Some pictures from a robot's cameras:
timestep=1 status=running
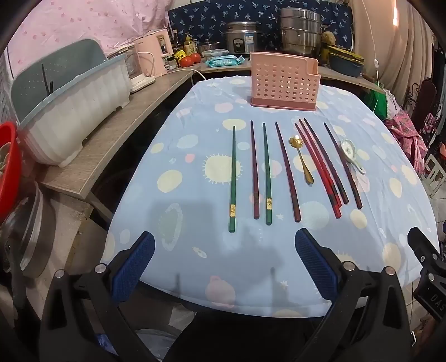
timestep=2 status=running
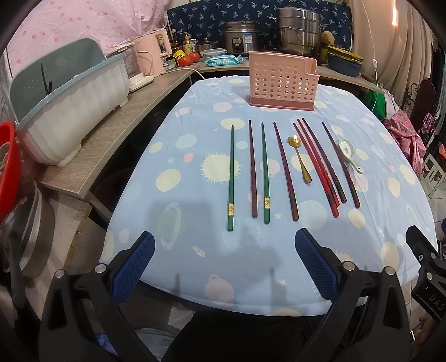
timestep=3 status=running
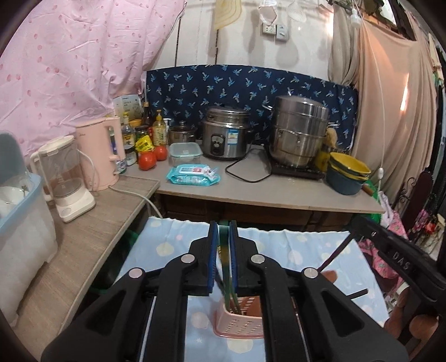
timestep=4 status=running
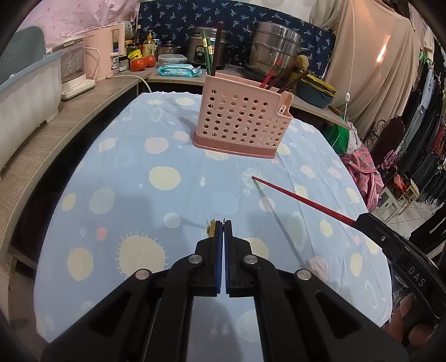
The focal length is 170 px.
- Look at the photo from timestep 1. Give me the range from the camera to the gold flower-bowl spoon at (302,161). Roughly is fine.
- Relative to the camera, the gold flower-bowl spoon at (302,161) sits at a depth of 0.28 meters.
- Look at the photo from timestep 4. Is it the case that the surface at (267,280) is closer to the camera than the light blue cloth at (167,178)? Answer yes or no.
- Yes.
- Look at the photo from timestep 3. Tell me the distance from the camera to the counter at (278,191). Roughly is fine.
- The counter at (278,191) lies at roughly 0.65 meters from the camera.
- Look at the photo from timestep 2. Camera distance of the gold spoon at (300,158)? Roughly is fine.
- The distance from the camera to the gold spoon at (300,158) is 0.29 meters.
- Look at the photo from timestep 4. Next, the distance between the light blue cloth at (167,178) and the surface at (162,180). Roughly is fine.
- Measured point to point, the light blue cloth at (167,178) and the surface at (162,180) are 0.01 meters apart.
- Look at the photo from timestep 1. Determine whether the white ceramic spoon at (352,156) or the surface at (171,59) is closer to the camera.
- Looking at the white ceramic spoon at (352,156) and the surface at (171,59), what sits nearer the lens is the white ceramic spoon at (352,156).
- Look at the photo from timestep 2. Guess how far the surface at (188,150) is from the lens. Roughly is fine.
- Looking through the camera, the surface at (188,150) is about 0.33 meters away.
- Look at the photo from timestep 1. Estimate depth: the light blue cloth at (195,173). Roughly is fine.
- The camera sees the light blue cloth at (195,173) at a depth of 0.29 meters.
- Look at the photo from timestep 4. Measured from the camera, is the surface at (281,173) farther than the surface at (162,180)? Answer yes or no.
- Yes.
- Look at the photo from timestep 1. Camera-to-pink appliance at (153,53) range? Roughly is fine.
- The camera sees the pink appliance at (153,53) at a depth of 0.59 meters.
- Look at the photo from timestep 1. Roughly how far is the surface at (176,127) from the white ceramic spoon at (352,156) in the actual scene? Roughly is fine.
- Taking depth into account, the surface at (176,127) and the white ceramic spoon at (352,156) are 0.40 meters apart.
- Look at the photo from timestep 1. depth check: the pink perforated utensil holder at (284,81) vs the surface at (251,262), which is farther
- Between the pink perforated utensil holder at (284,81) and the surface at (251,262), the object deeper in the scene is the pink perforated utensil holder at (284,81).
